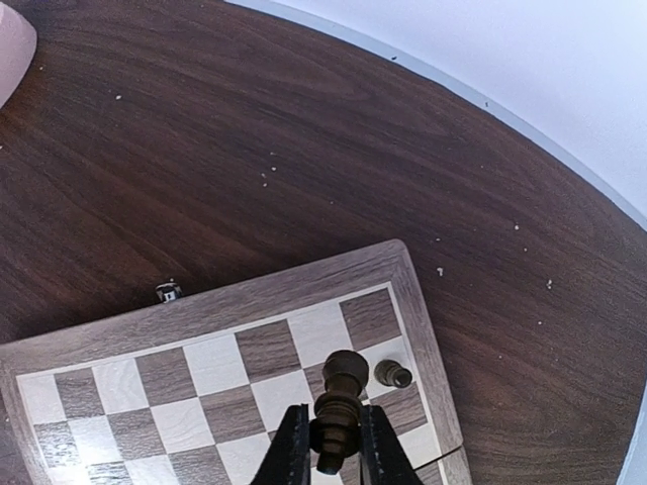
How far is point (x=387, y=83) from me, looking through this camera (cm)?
26.5 cm
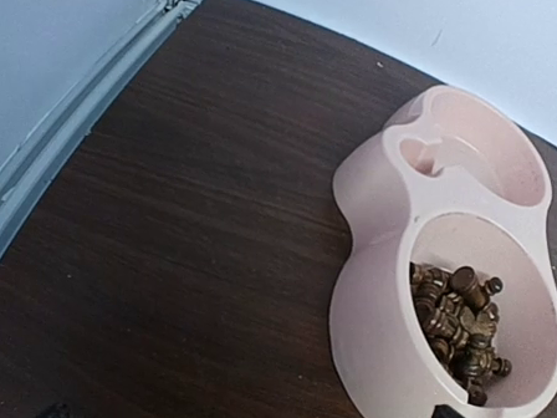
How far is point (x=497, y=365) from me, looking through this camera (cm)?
22.8 cm
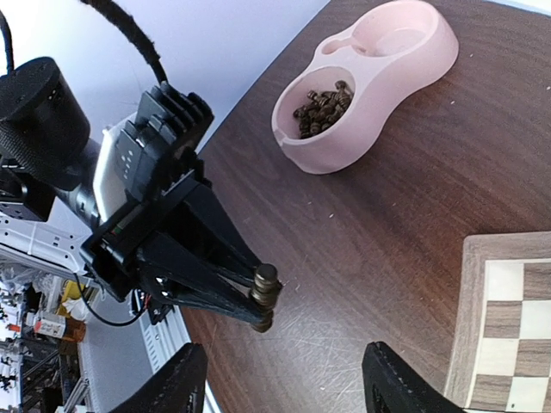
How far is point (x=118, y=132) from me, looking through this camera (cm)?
10.5 cm
